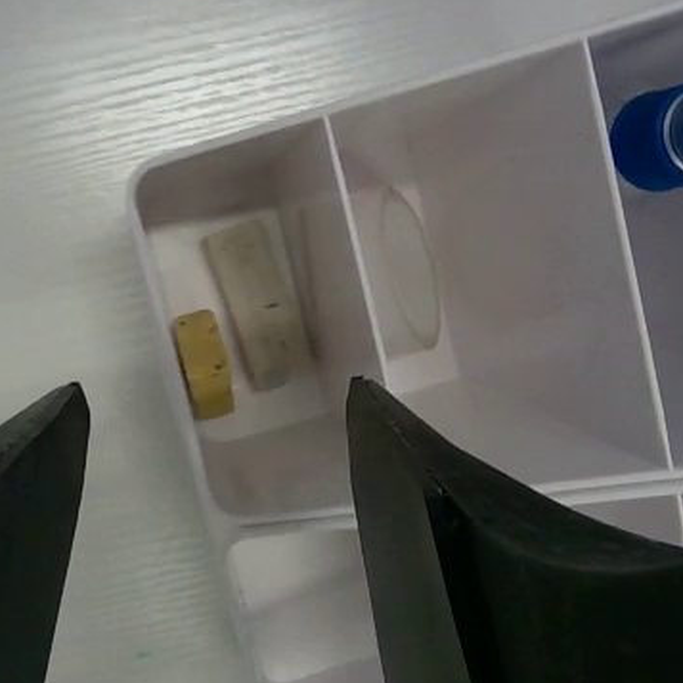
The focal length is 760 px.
Need the pale eraser at (261, 297)'s length. Answer: Roughly 5.4 cm.
the white organizer vs the yellow eraser at (203, 366), which is further away Answer: The yellow eraser.
Planning a pinch grasp on the pale eraser at (261, 297): how wide is it? Answer: Roughly 2.1 cm.
How far off is the yellow eraser at (203, 366) from the pale eraser at (261, 297)? Answer: Roughly 3.5 cm.
What depth does the camera see the pale eraser at (261, 297) at? Answer: Roughly 25.3 cm.
